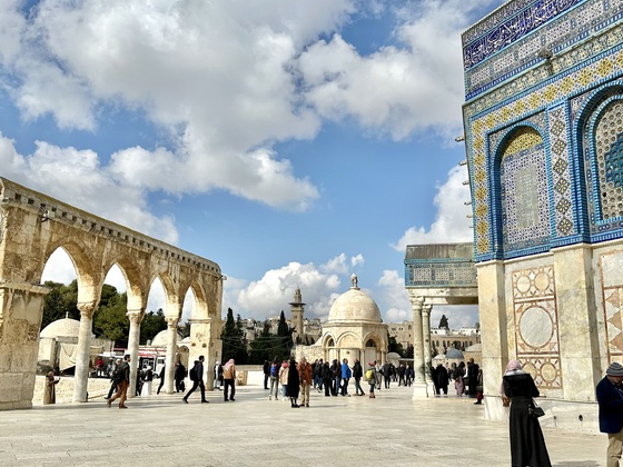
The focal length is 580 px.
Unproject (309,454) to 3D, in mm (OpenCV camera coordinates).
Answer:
(-24, 2563, 6685)

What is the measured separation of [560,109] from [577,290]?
3.43 m

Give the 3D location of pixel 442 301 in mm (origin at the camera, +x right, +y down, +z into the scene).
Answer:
(4796, 2527, 21585)

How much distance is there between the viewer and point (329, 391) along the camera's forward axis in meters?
22.3

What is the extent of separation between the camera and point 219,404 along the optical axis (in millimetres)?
15516

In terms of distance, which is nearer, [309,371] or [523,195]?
[523,195]

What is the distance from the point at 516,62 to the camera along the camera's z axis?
12118 millimetres

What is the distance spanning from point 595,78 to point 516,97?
5.71 ft

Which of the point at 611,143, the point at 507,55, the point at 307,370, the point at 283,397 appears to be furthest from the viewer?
the point at 283,397

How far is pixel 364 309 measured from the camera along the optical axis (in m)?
38.9

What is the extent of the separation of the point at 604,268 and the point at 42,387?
16.1 m

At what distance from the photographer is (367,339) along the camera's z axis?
38.4 m

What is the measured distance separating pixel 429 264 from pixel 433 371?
13.6ft

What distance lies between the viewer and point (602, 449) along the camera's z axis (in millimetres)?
7671

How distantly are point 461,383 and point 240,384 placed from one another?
1140 centimetres

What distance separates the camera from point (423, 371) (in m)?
21.2

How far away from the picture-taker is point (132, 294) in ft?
60.3

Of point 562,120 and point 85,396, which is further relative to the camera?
point 85,396

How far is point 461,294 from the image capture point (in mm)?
20834

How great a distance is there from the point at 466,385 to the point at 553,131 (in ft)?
44.7

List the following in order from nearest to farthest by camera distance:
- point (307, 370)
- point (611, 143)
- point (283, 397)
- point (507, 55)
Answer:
point (611, 143)
point (507, 55)
point (307, 370)
point (283, 397)

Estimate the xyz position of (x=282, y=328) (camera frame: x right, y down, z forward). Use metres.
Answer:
(-3.85, 12.27, 74.03)
